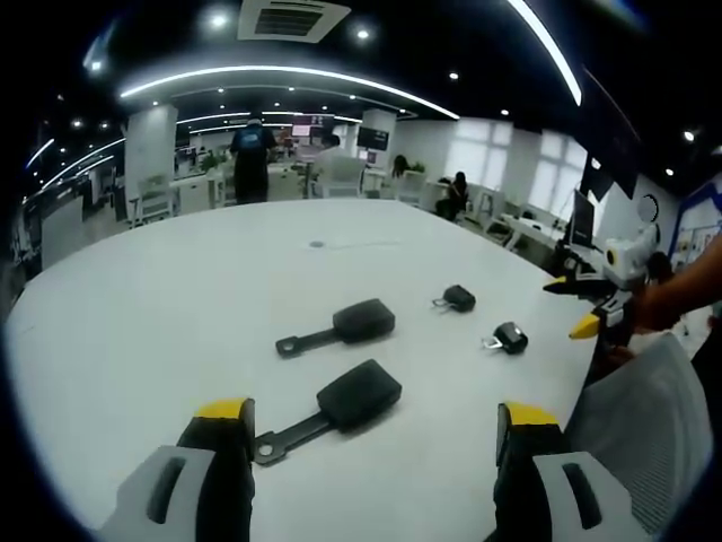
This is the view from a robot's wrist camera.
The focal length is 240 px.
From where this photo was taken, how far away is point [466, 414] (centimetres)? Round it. 23 cm.
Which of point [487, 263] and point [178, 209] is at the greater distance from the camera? Point [178, 209].
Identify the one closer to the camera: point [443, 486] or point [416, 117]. Point [443, 486].
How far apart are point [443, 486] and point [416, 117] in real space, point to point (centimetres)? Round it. 696 cm.
